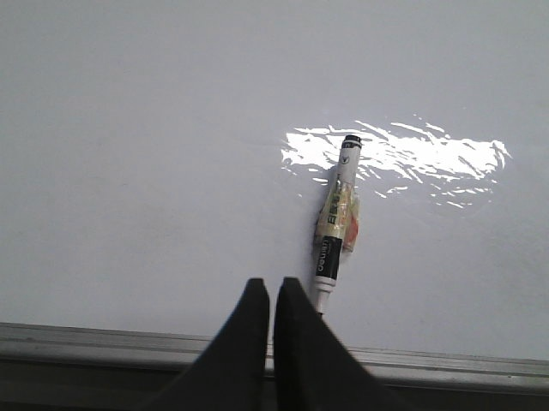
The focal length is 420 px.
**Question:** Which sits in front relative to the camera, pixel (x=83, y=31) or the marker at (x=336, y=224)?
**Answer:** The marker at (x=336, y=224).

**Question:** Which of pixel (x=526, y=229) or pixel (x=423, y=23) is the shorter distance from the camera?
**Answer:** Pixel (x=526, y=229).

**Question:** Give the depth of pixel (x=340, y=104) relative to the camera.
**Answer:** 365mm.

**Question:** How far does pixel (x=304, y=187) lie from the point of view of this shot?
**Answer:** 332mm.

**Question:** Report the depth value at pixel (x=270, y=54).
**Answer:** 375mm.

**Question:** Tell me the distance from the camera to pixel (x=65, y=119).
**Answer:** 330mm.

**Question:** Pixel (x=340, y=104) is how far from the marker at (x=336, y=224)?
**Answer:** 121mm.

**Question:** If you measured straight from pixel (x=304, y=187) to pixel (x=526, y=229) with a ruler, what would you get?
**Answer:** 179mm.

